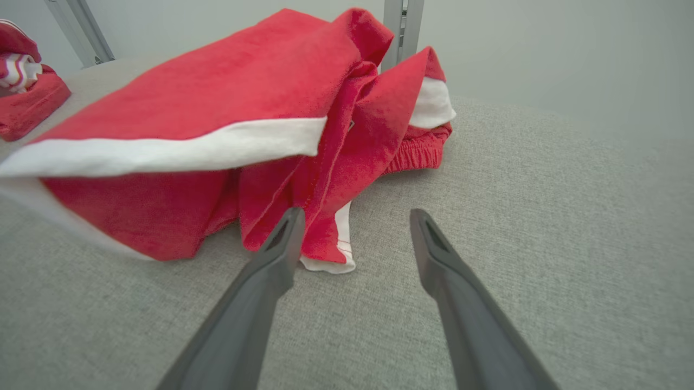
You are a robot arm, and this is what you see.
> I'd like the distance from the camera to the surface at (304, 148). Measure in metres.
0.114
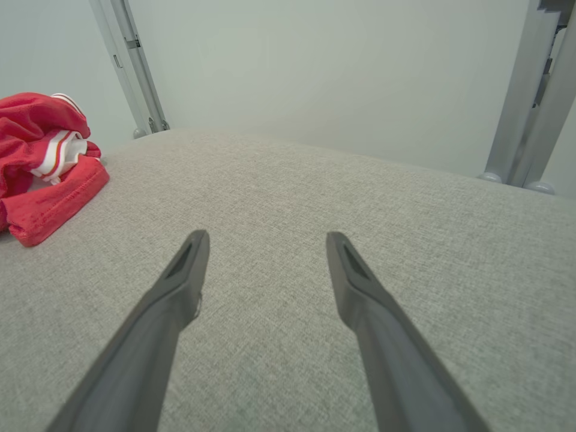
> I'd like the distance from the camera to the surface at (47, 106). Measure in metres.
0.283
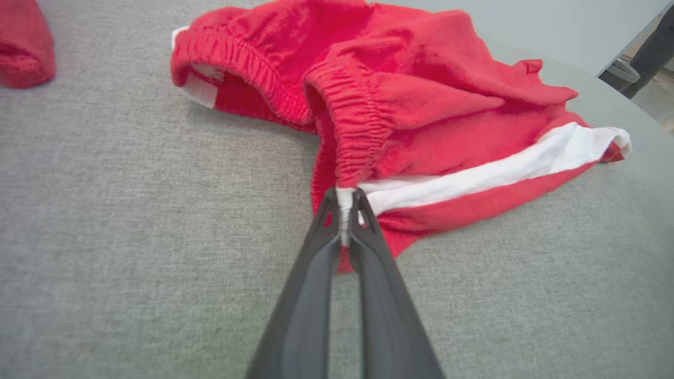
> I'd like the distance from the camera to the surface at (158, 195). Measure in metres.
0.113
